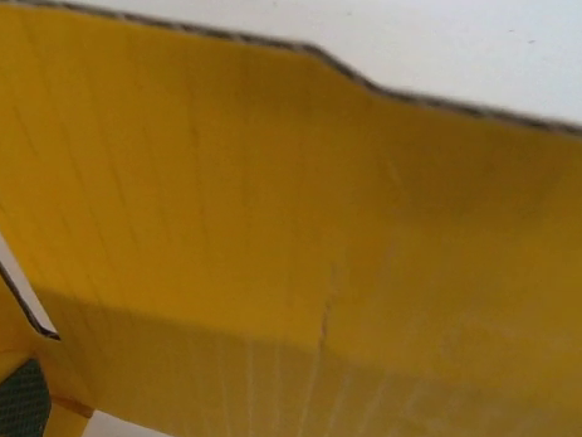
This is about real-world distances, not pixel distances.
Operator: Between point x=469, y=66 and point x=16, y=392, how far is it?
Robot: Best guess: 180 millimetres.
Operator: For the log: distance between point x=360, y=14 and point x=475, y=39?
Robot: It's about 48 millimetres.
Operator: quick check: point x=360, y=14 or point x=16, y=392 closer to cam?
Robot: point x=16, y=392
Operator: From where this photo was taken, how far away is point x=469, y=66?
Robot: It's 189 millimetres away.
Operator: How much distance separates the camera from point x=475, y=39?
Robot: It's about 193 millimetres away.
